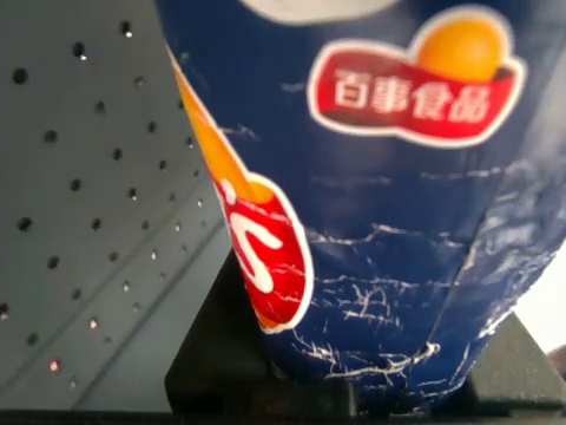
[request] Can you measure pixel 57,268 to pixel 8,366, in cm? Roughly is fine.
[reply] 4 centimetres
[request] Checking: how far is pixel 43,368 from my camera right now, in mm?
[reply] 190 millimetres
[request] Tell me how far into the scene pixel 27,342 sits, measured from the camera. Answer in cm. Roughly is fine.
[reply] 18 centimetres
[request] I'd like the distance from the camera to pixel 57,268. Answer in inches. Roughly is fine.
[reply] 7 inches
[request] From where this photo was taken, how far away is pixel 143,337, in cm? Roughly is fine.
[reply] 25 centimetres
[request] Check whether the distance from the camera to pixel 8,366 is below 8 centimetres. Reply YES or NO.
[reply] NO
